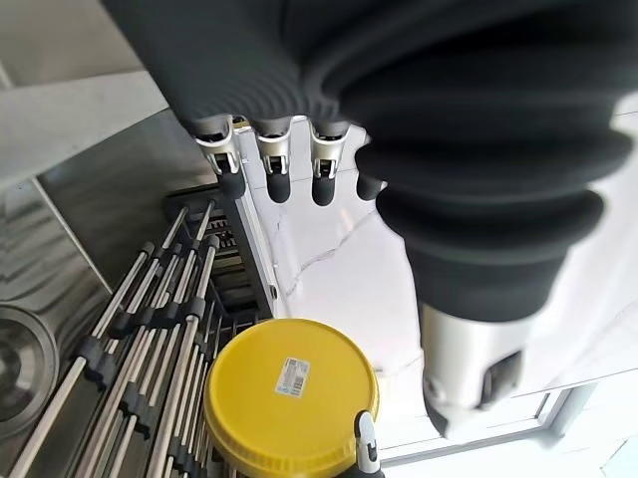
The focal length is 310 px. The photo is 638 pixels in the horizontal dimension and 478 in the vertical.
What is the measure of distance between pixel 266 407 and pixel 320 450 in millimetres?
70

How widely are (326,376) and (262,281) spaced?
0.630 feet

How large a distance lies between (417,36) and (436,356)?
6.7cm

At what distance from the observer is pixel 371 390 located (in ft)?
1.156

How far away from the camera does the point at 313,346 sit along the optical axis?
0.395 m

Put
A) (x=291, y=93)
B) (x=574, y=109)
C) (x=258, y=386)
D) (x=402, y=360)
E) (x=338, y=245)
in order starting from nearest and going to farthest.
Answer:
(x=574, y=109)
(x=291, y=93)
(x=258, y=386)
(x=338, y=245)
(x=402, y=360)

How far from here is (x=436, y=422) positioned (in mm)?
87

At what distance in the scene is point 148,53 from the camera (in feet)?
0.206

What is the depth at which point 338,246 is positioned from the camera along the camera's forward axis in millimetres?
648

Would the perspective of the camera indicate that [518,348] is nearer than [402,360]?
Yes

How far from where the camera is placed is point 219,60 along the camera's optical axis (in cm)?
6.2

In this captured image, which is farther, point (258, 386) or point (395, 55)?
point (258, 386)

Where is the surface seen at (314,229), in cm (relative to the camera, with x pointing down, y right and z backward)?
(-5.6, -2.4, -62.2)

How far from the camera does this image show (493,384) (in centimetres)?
7.5

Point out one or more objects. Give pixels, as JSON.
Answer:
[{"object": "plate", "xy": [289, 408]}]

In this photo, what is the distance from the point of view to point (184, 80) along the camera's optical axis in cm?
6.9

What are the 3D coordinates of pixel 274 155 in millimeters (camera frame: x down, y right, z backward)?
(-51, -26, -156)
